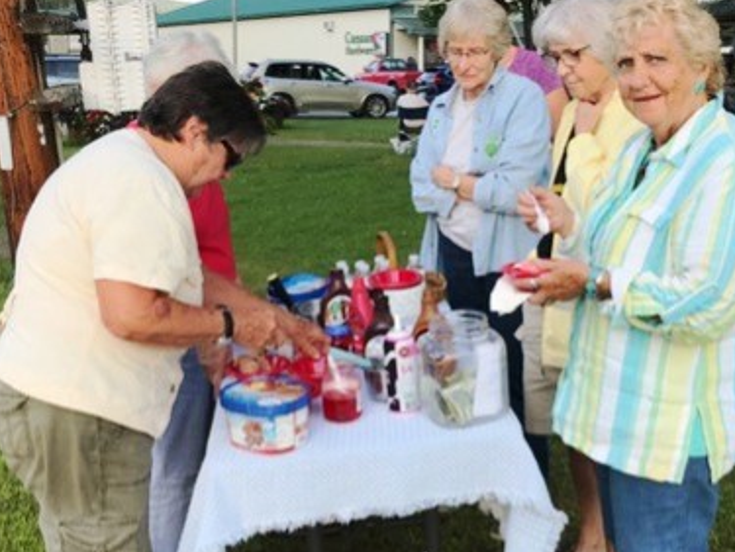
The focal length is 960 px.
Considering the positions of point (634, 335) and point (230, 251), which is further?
point (230, 251)

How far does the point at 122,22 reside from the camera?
3.85 m

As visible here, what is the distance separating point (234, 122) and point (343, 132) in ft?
60.2

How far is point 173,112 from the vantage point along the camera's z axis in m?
2.09

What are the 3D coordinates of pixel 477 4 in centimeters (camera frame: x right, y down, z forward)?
(37, -92, 326)

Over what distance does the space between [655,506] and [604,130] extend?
1.22m

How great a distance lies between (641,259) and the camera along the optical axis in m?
1.97

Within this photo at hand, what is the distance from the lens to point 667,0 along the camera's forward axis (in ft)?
6.32

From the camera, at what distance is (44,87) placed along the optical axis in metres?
3.71

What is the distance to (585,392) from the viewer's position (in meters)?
2.12

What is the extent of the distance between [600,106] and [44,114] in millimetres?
2073

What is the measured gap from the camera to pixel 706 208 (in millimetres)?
1863

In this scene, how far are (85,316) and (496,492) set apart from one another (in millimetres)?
1037

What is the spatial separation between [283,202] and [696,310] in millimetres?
9306

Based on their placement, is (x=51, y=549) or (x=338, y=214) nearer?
(x=51, y=549)

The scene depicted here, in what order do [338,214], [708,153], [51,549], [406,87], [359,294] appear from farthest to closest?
[406,87] → [338,214] → [359,294] → [51,549] → [708,153]

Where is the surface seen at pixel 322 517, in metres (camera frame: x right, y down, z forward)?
(-0.10, 0.56, 2.22)

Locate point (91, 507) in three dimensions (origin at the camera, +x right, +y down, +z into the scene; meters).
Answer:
(-0.61, 0.52, 2.16)

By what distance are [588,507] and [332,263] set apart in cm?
476

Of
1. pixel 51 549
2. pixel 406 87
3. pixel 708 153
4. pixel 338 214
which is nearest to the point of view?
pixel 708 153

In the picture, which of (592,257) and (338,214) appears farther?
(338,214)

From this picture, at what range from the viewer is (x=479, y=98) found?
3.32 meters

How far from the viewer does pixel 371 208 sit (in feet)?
33.8
